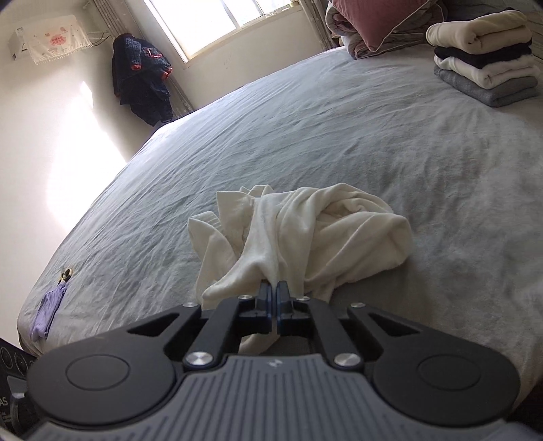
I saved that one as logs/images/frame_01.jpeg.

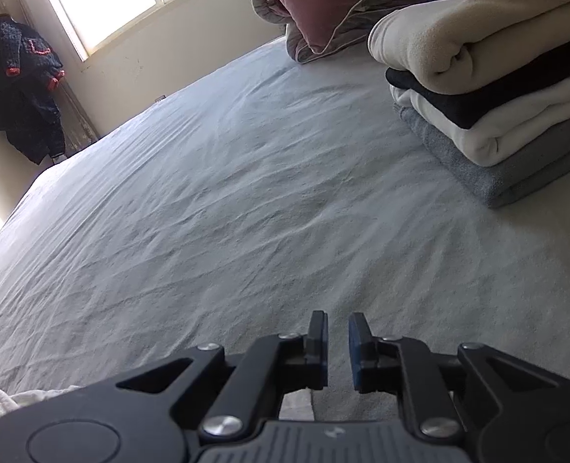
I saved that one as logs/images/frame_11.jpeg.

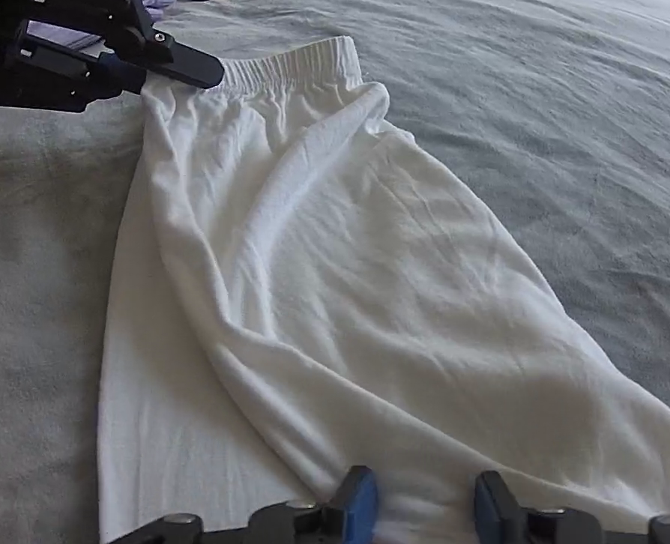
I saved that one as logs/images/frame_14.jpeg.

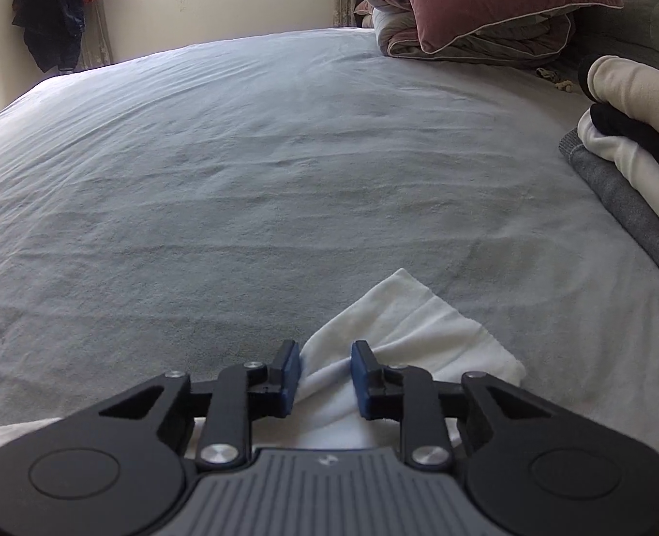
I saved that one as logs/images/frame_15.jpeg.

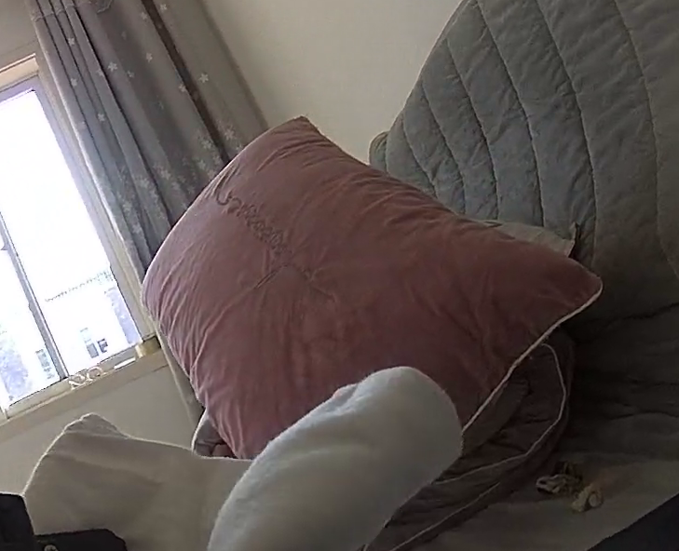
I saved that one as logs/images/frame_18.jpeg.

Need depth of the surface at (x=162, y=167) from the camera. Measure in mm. 2451
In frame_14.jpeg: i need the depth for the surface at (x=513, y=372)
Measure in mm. 163
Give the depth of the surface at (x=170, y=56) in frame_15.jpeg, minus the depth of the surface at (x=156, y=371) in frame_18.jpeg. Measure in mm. -1467
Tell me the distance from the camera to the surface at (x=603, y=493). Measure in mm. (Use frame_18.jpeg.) 631
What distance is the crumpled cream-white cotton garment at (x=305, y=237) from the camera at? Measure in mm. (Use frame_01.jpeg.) 155
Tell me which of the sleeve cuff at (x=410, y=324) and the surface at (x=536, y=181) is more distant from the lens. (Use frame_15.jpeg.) surface at (x=536, y=181)
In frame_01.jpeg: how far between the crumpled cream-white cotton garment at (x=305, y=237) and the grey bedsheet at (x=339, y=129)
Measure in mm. 327
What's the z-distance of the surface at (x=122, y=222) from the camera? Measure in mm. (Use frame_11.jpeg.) 574
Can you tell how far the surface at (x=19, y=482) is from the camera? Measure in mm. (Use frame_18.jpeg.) 2279
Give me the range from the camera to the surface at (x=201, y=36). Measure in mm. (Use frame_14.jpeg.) 383
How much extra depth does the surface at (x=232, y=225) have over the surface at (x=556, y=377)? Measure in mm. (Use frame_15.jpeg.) 97
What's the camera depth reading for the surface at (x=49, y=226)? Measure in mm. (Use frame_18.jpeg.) 2631
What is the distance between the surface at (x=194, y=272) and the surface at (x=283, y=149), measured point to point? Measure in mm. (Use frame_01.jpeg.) 273
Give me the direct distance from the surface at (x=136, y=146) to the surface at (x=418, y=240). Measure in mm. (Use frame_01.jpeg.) 2714
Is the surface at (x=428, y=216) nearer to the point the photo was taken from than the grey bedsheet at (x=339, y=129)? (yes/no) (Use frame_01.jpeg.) Yes
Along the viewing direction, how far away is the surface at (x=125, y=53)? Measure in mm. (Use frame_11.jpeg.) 2244
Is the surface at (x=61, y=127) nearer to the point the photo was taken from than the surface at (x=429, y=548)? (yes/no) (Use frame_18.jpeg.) No
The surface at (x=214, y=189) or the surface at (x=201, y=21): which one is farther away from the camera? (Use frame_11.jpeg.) surface at (x=201, y=21)
